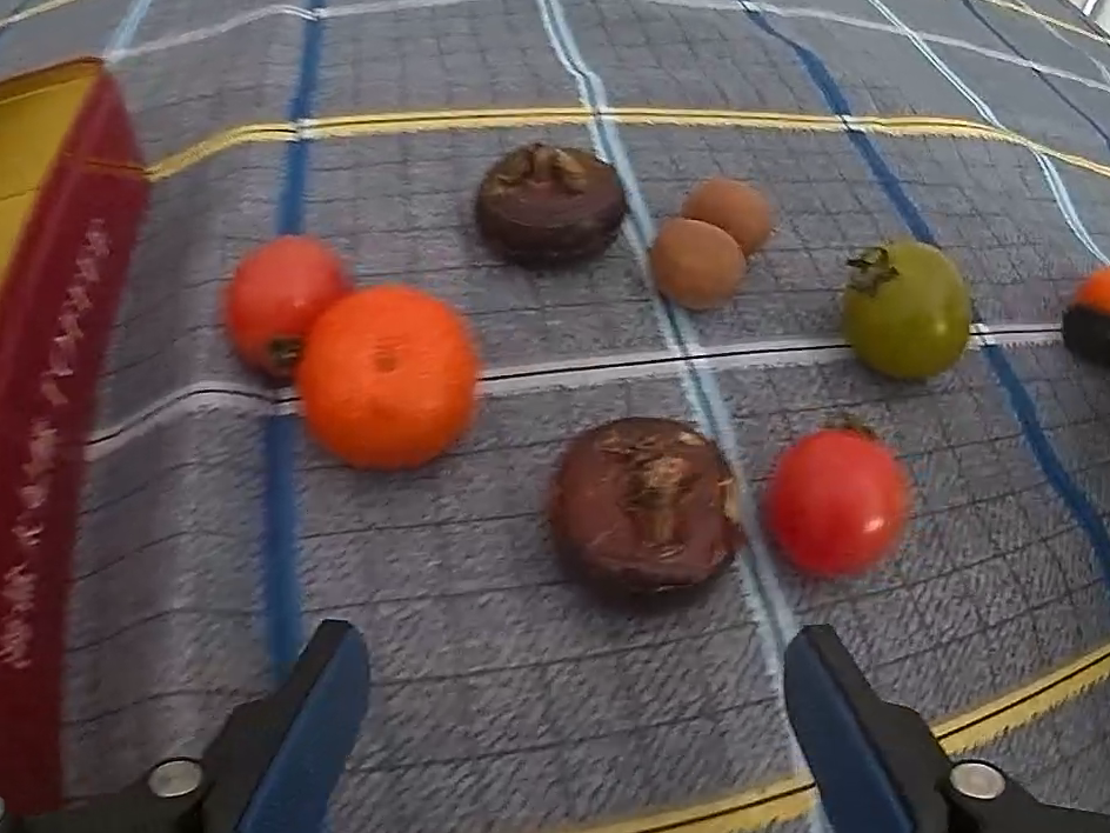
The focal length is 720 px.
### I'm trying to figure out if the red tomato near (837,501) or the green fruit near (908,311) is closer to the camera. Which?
The red tomato.

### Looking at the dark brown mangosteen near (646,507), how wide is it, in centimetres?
3.8 centimetres.

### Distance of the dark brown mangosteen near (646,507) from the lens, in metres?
0.138 metres.

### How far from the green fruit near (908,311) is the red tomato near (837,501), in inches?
2.4 inches.

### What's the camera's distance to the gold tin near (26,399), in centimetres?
12.3 centimetres.

